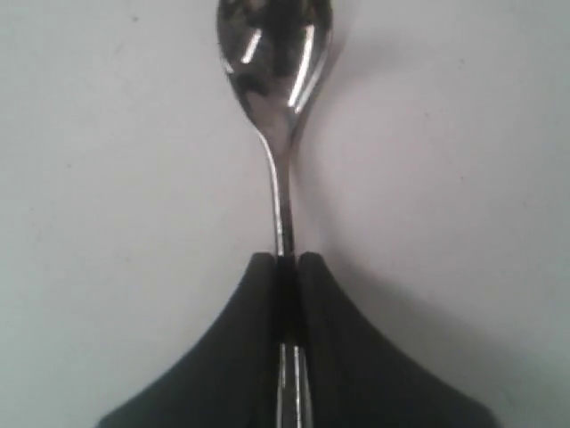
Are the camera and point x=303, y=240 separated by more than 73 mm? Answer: Yep
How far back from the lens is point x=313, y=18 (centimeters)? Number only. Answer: 11.6
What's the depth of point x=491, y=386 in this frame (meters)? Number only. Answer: 0.123
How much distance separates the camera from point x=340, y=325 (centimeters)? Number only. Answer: 8.4
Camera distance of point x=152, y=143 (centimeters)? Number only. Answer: 12.2
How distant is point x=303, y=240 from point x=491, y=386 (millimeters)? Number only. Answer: 66
